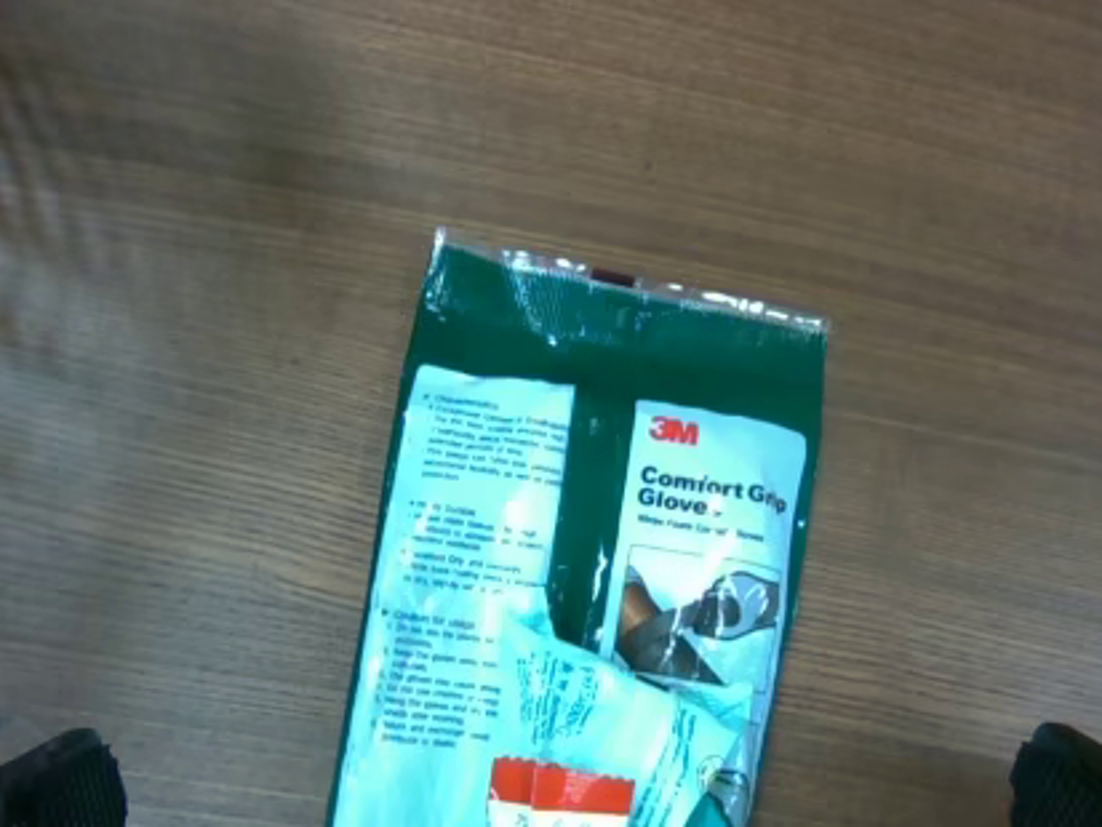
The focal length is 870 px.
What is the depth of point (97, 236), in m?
0.275
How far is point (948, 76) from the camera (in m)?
0.332
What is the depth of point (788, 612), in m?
0.285
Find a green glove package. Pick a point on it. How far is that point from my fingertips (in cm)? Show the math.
Where the fingertips would meet: at (567, 777), depth ≈ 9.5 cm
Green glove package: at (591, 540), depth ≈ 26.7 cm
Ahead = object depth - fingertip depth = 26.7 - 9.5 = 17.2 cm
Right of the fingertips ≈ 0.5 cm
Down from the fingertips ≈ -1.3 cm
Distance = sqrt(ahead^2 + right^2 + down^2) = sqrt(17.2^2 + 0.5^2 + (-1.3)^2) = 17.3 cm
